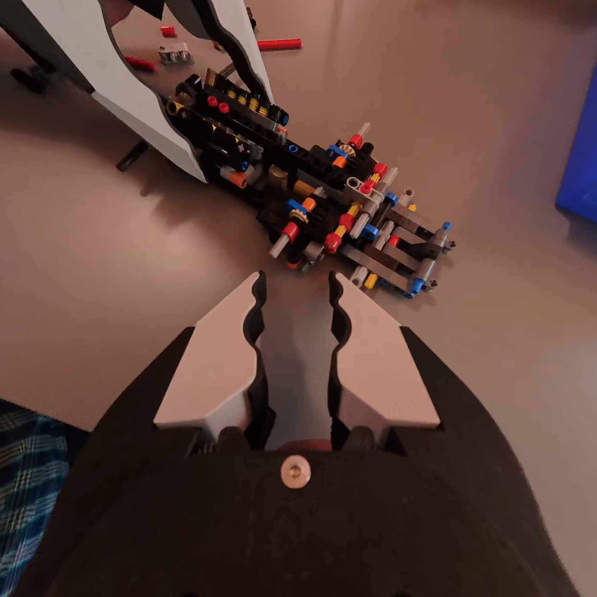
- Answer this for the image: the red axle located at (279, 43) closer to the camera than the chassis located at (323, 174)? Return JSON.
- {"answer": false}
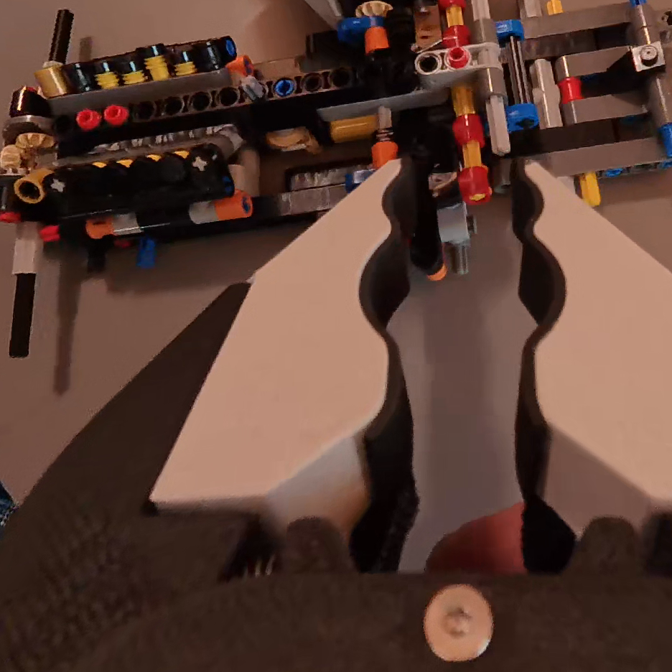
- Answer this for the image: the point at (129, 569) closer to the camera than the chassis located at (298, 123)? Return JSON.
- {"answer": true}
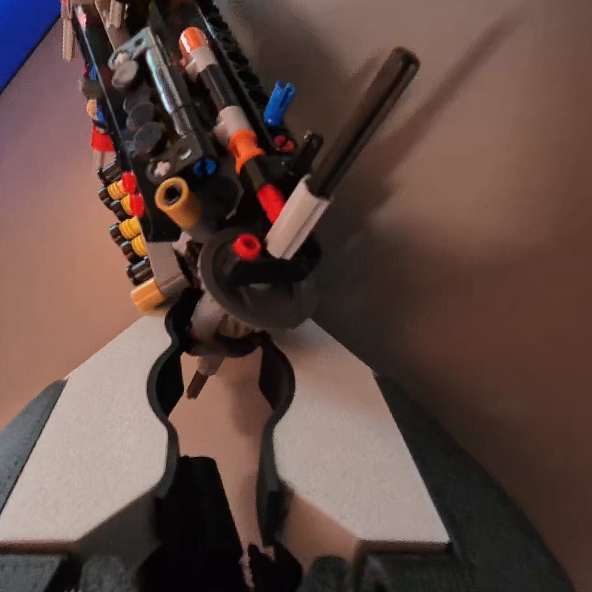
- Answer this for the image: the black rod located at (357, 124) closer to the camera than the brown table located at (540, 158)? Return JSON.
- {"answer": true}
